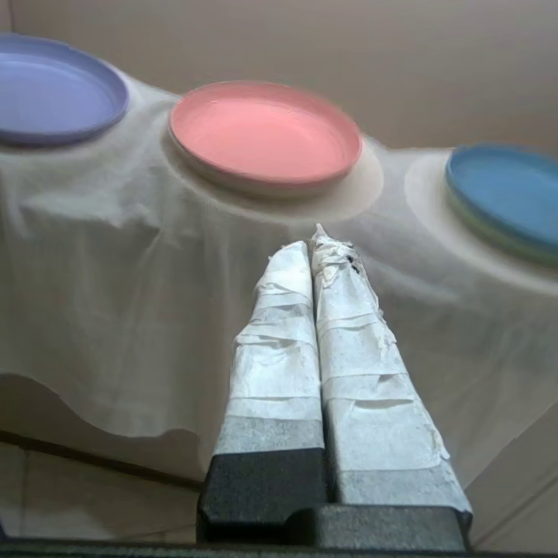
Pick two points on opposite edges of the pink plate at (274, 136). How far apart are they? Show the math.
True size ≈ 19.4 cm
Opposite edges: (177, 104), (354, 163)
Apparent size = √((354 − 177)² + (163 − 104)²) = 187 px
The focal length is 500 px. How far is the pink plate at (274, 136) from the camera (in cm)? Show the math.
Distance from the camera = focal length × true size ÷ apparent size = 500 × 19.4 ÷ 187 = 51.9 cm
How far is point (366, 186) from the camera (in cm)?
50.4
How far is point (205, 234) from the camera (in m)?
0.445
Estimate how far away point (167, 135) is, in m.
0.493
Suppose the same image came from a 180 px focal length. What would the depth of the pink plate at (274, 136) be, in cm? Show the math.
Distance from the camera = focal length × true size ÷ apparent size = 180 × 19.4 ÷ 187 = 18.7 cm
